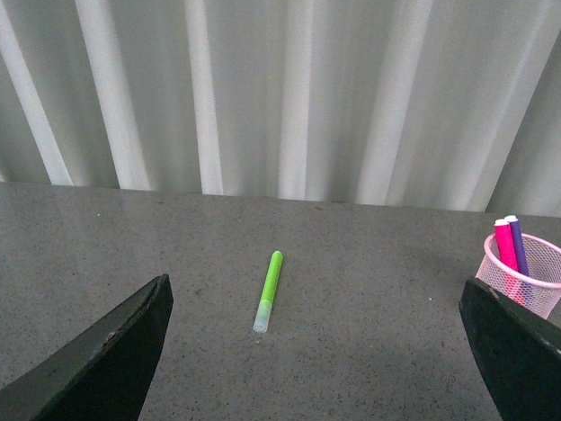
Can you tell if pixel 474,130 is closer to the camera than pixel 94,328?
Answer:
No.
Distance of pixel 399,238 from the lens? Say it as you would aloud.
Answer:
Five hundred seventy-five millimetres.
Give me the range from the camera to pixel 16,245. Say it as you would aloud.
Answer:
Five hundred twenty-one millimetres.
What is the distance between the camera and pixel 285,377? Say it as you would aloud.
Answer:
Three hundred fifty-five millimetres.
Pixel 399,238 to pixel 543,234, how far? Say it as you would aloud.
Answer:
Two hundred sixty-eight millimetres.
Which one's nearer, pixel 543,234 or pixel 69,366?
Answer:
Pixel 69,366.
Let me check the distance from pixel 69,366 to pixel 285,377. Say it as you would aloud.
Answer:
Three hundred twenty-four millimetres.
